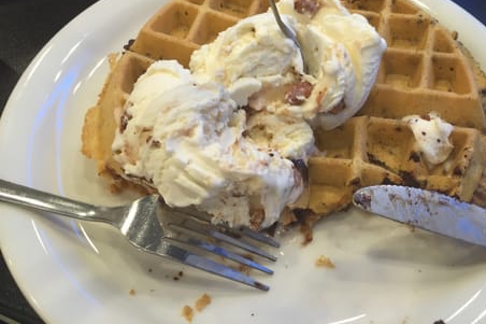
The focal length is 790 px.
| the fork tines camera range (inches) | 13.8 |
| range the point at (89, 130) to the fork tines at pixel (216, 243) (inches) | 3.2 |
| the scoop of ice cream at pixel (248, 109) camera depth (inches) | 13.8 |
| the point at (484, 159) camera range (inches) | 14.0 |
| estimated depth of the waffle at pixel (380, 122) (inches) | 14.3 |
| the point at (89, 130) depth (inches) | 14.7 |
